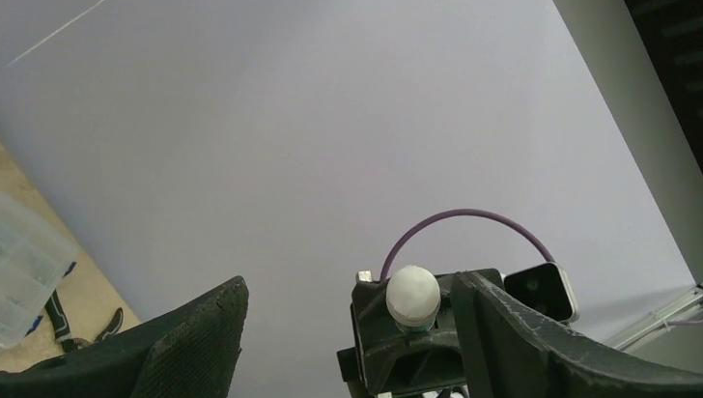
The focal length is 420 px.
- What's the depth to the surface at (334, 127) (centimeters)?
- 74.8 centimeters
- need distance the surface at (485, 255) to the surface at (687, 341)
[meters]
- 2.438 meters
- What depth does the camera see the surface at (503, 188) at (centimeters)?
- 74.7 centimeters
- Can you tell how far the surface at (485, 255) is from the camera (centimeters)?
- 76.5 centimeters
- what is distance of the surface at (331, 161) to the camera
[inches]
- 29.8 inches
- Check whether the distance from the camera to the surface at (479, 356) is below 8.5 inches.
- yes
